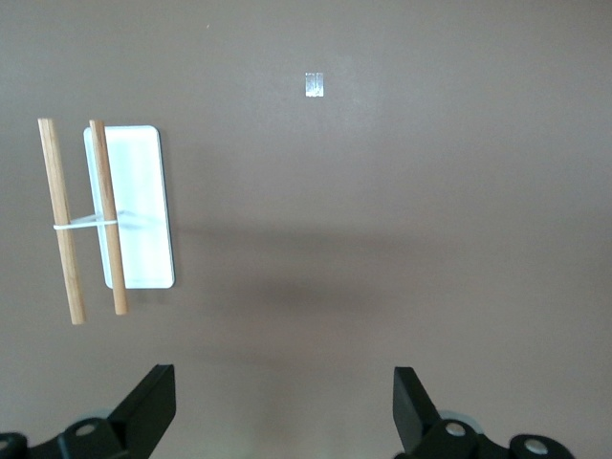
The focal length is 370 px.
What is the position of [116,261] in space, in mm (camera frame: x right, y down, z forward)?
(-241, 35, 460)

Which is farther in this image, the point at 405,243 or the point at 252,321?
the point at 252,321

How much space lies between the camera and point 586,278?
0.55 m

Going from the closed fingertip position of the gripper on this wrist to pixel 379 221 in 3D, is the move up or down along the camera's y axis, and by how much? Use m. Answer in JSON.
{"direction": "up", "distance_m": 0.080}

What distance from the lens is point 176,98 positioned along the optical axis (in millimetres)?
518

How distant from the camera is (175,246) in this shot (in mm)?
564

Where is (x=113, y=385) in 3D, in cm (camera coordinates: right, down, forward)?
(-33.1, 25.7, 62.1)

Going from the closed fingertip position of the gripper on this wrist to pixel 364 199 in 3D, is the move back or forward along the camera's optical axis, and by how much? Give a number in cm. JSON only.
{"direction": "forward", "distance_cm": 37.4}

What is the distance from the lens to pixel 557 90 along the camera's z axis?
0.50 m

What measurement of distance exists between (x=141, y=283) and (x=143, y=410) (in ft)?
1.62

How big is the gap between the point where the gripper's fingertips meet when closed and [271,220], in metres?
0.40

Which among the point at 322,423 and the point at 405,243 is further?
the point at 322,423

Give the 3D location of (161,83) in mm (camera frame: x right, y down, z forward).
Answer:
(-206, -209, 514)

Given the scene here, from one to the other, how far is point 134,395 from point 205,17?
51.2cm

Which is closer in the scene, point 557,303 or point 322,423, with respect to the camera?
point 557,303

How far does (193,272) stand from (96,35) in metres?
0.36

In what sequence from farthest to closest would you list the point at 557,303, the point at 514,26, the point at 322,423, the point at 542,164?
1. the point at 322,423
2. the point at 557,303
3. the point at 542,164
4. the point at 514,26

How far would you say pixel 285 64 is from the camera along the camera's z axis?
0.50 meters

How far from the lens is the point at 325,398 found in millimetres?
611

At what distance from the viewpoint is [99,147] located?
430 mm

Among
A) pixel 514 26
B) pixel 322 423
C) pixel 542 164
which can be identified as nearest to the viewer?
pixel 514 26

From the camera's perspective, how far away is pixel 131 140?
526mm

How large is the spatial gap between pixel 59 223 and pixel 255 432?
1.493 ft

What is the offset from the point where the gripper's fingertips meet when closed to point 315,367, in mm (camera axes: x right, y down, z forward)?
(20, 155, 435)

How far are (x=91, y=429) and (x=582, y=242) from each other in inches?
25.17

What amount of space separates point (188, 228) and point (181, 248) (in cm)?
3.4

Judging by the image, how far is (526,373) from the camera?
58.9 centimetres
